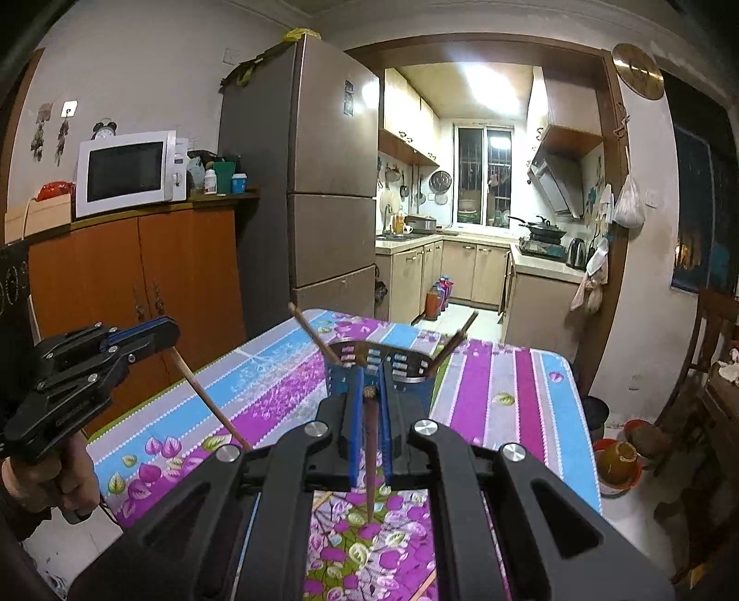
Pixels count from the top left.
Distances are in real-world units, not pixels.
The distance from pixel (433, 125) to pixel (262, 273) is 112 in.
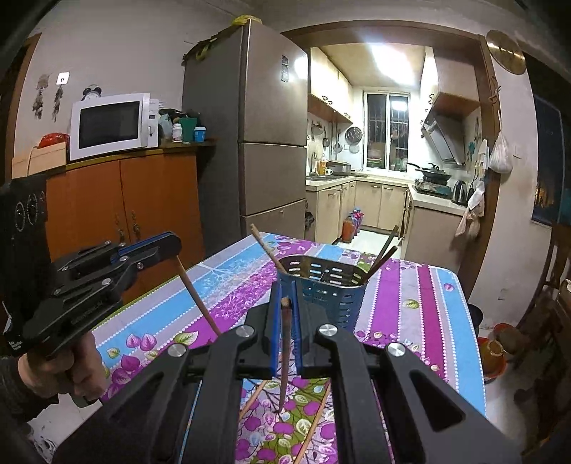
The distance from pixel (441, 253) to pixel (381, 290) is 52 in.
